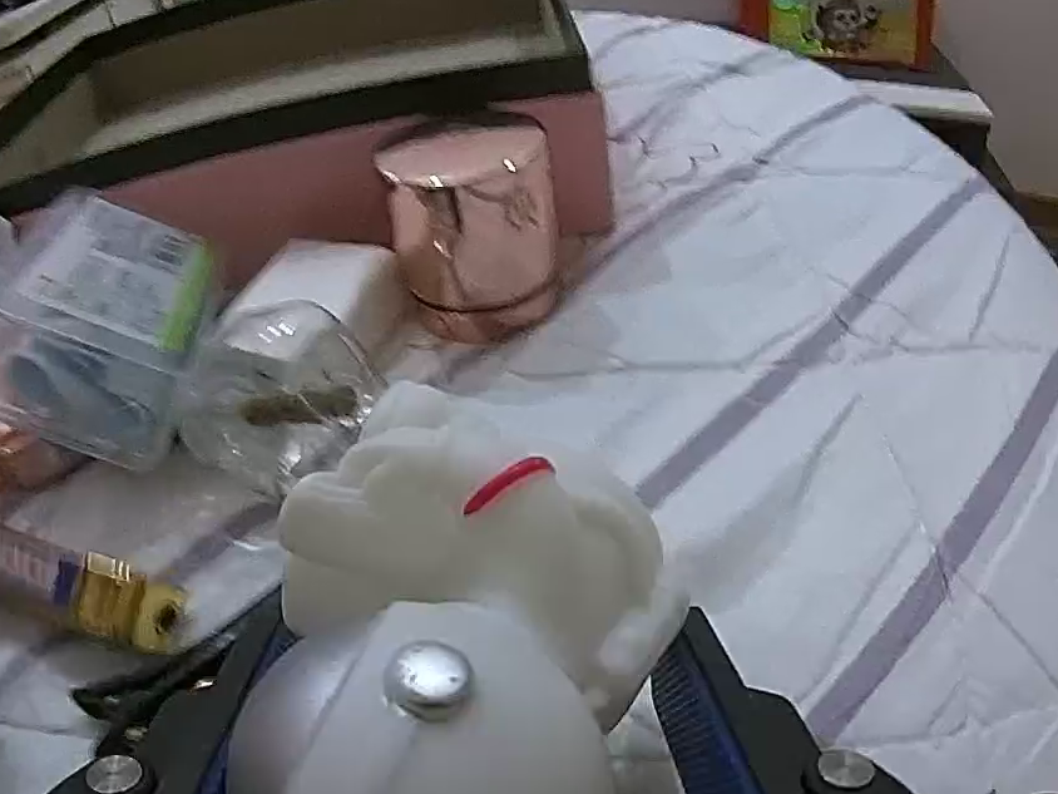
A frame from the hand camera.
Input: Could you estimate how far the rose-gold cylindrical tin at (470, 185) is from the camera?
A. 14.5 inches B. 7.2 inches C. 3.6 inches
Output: B
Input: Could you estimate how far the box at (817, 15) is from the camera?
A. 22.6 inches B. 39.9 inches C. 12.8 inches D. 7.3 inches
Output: B
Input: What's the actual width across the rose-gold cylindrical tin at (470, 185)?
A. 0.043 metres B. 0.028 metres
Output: A
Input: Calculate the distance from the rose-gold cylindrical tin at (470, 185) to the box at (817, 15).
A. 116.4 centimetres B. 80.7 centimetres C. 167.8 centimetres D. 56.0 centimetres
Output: A
